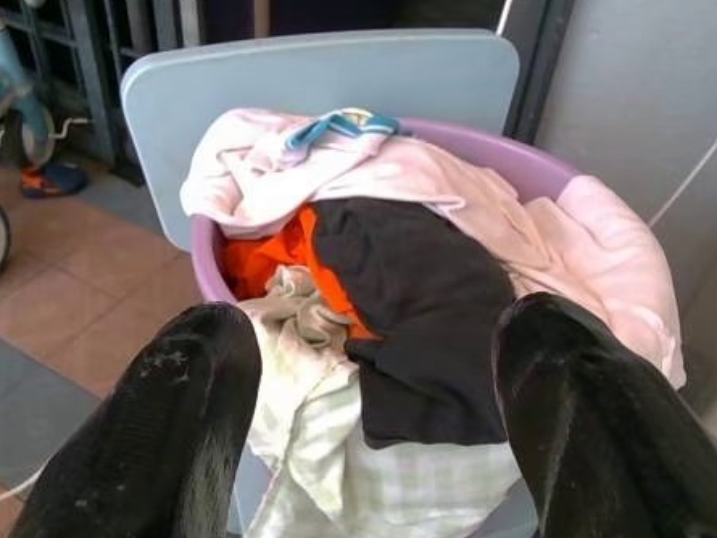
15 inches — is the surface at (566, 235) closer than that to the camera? no
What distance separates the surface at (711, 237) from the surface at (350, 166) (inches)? 31.7 inches
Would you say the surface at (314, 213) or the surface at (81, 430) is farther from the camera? the surface at (314, 213)
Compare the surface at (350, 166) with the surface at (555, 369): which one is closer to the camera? the surface at (555, 369)
